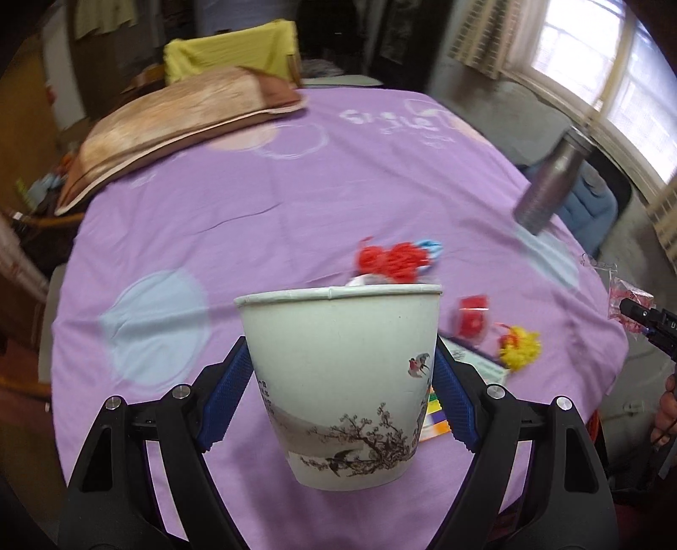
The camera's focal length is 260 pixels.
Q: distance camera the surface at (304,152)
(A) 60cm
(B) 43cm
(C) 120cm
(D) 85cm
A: B
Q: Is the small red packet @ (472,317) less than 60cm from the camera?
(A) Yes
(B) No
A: A
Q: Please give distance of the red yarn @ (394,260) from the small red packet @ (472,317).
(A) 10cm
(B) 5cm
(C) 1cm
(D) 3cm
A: A
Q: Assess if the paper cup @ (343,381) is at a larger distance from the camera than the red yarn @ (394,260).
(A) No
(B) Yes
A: A
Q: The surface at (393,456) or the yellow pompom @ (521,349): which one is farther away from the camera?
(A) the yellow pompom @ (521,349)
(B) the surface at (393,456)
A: A
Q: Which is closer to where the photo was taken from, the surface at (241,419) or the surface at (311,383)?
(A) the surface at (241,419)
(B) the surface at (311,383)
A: B
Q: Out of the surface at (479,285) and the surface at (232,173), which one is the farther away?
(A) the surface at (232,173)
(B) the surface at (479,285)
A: A
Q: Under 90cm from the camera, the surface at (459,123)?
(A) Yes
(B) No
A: A
